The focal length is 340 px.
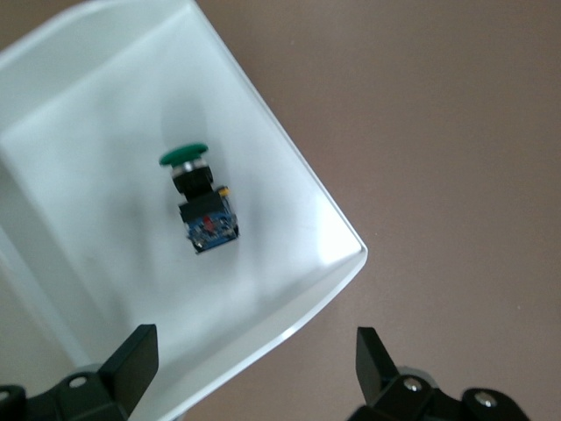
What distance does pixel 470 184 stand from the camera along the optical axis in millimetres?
346

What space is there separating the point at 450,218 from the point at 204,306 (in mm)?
256

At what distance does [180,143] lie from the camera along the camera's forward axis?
288 mm

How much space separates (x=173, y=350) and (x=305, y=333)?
0.439ft

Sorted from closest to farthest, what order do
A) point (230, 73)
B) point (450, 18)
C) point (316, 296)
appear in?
point (316, 296) → point (230, 73) → point (450, 18)

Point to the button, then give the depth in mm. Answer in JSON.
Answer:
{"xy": [200, 204], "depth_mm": 256}

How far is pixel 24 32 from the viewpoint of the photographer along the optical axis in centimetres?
35.6

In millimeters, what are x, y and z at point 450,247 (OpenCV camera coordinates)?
(173, 37, 347)

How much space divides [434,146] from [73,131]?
0.341 m

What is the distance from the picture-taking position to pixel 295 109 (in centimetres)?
35.0

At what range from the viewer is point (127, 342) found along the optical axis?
0.430 feet

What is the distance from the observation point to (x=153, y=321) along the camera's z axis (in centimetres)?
28.9

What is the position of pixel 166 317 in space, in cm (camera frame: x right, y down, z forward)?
(-10.0, 9.0, 28.8)

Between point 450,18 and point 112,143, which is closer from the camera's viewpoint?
point 112,143

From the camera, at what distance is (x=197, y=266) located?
11.34 inches

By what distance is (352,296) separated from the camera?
351mm

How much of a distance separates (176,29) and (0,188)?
0.203 metres

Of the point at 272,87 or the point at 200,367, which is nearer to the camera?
the point at 200,367
